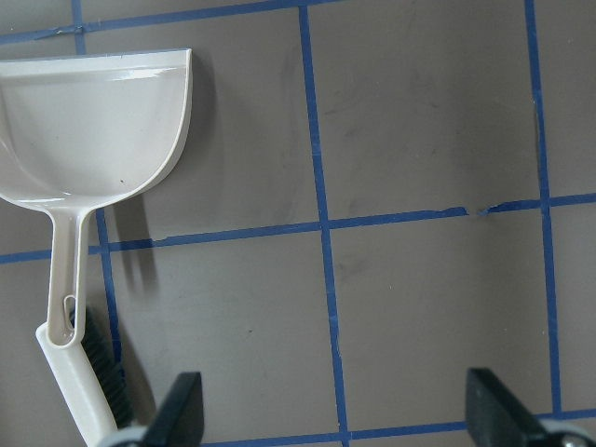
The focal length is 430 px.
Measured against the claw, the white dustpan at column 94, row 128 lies left.
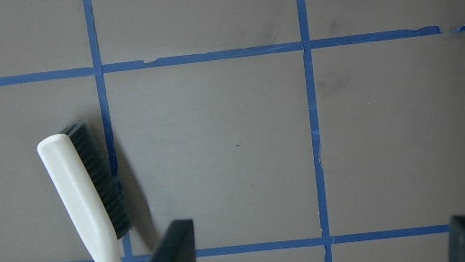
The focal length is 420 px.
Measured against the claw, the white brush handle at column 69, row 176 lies left.
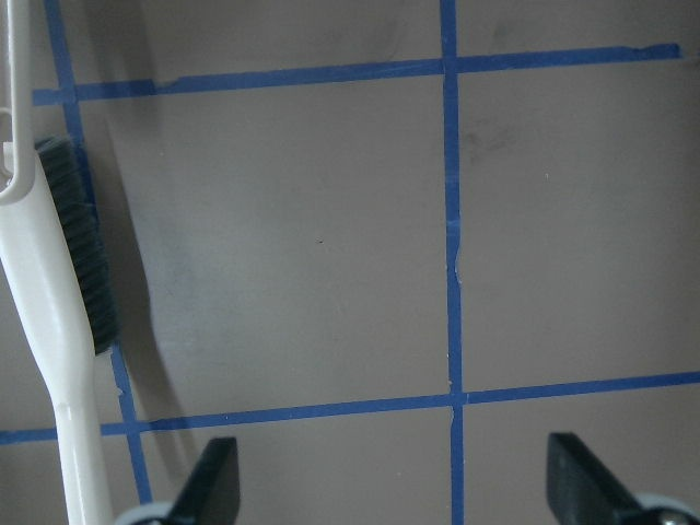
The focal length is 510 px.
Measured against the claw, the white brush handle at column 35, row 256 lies left.
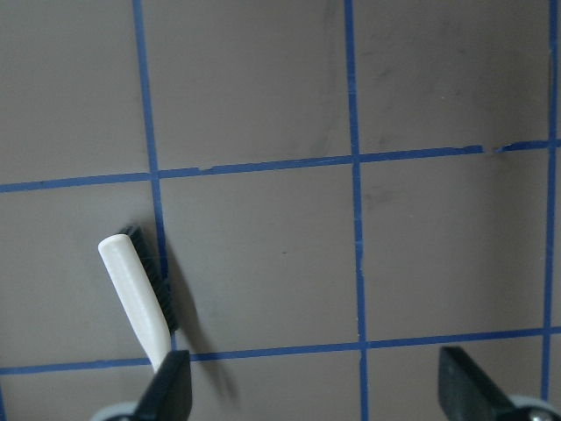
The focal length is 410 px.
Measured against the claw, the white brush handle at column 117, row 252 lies left.
